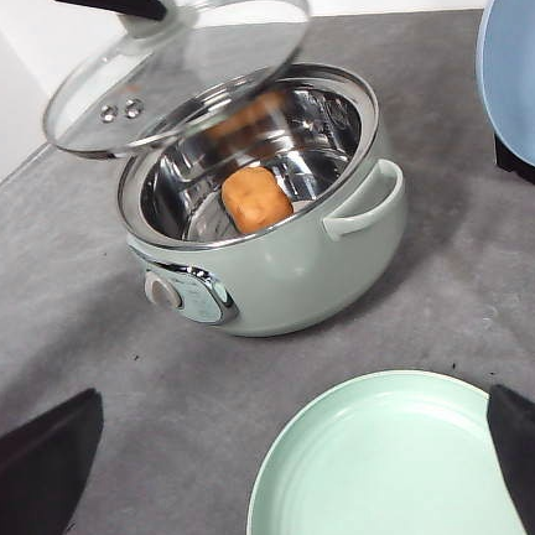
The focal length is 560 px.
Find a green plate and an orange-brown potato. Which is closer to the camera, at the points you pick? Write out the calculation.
Green plate: pixel (379, 477), depth ≈ 38.9 cm
Orange-brown potato: pixel (255, 203), depth ≈ 48.7 cm
Compare the depths: 38.9 < 48.7
Closer to the camera: green plate
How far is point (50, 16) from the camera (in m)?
1.269
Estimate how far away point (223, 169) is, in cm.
55.6
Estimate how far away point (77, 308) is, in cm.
62.3
